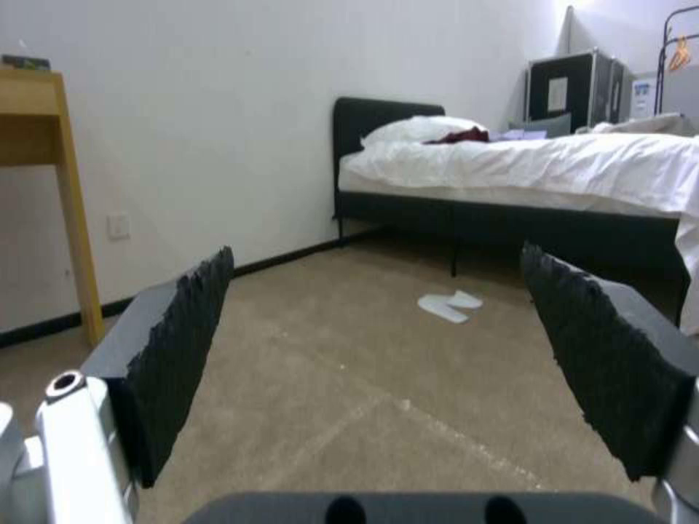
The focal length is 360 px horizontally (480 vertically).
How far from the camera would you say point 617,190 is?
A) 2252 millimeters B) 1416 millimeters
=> B)
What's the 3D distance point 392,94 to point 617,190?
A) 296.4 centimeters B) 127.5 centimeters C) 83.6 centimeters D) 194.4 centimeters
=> D)
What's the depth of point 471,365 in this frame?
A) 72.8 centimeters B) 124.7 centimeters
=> B)
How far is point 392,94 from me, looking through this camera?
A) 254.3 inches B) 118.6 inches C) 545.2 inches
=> B)
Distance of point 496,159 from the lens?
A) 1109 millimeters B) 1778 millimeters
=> B)
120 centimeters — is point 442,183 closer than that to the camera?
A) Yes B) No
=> B)
